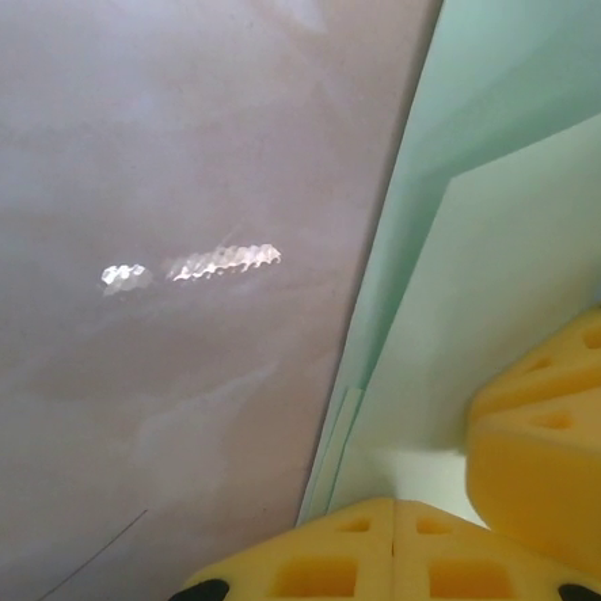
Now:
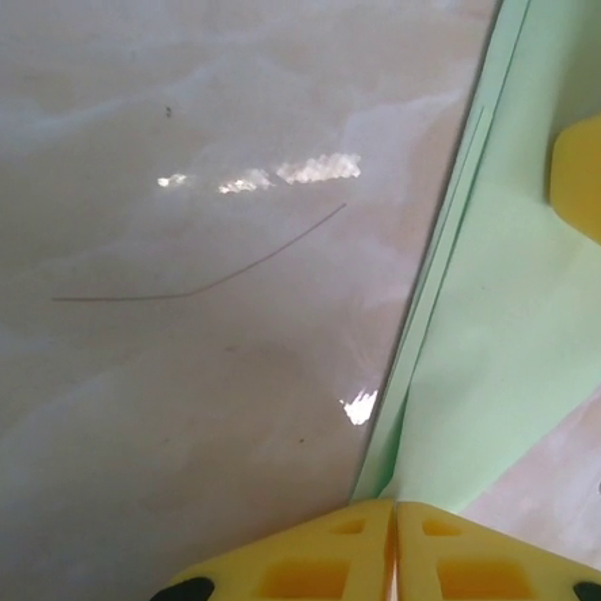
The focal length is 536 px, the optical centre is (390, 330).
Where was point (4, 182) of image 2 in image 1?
out of view
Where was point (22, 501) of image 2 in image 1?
out of view
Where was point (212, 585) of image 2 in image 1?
on the gripper
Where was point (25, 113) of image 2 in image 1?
out of view
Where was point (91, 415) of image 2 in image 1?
out of view
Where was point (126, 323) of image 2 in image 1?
out of view
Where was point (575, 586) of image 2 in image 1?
on the gripper
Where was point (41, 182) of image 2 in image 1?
out of view
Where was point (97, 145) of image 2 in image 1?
out of view
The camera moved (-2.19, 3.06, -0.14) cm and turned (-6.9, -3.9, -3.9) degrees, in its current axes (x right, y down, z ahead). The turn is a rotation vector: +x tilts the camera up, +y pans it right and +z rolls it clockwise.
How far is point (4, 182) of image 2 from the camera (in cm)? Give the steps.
In image 1: out of view, so can't triangulate
Estimated depth ≈ 5.4 cm
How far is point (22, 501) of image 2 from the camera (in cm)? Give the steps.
In image 1: out of view, so can't triangulate
Estimated depth ≈ 6.3 cm
